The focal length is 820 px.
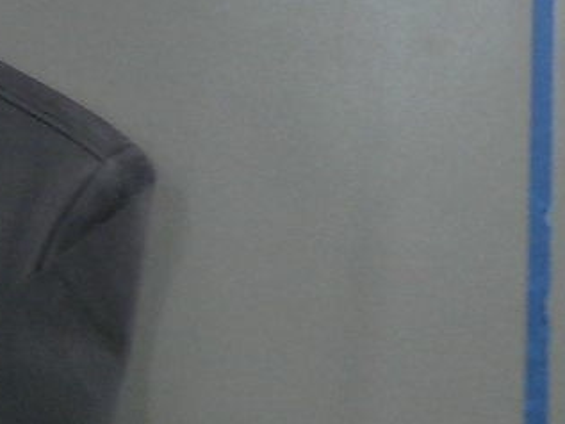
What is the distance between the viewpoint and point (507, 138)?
1.231 ft

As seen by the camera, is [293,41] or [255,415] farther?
[293,41]

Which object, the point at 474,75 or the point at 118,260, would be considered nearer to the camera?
the point at 118,260

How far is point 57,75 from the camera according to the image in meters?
0.368

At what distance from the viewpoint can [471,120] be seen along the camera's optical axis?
37.6 centimetres

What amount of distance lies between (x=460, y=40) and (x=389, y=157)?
0.217 ft

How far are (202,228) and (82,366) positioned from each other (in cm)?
7.6

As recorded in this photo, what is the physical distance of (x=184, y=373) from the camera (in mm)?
352

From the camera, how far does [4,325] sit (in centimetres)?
34.9

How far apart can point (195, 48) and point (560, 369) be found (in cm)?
21.0

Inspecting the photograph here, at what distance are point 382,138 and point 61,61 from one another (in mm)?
151

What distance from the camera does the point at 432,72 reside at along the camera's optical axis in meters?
0.378

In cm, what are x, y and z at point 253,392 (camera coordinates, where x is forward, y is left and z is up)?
(35.2, 1.2, -7.5)

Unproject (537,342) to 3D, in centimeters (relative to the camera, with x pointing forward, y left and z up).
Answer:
(36.2, -10.7, -5.4)

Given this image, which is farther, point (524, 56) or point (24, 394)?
point (524, 56)

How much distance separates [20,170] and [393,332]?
176mm

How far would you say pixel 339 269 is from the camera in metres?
0.362

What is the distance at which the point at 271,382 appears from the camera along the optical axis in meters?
0.353

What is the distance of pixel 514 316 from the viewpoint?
1.192ft

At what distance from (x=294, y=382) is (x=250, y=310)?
3.4 centimetres

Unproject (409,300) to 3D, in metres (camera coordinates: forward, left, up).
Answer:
(0.362, -0.054, -0.037)
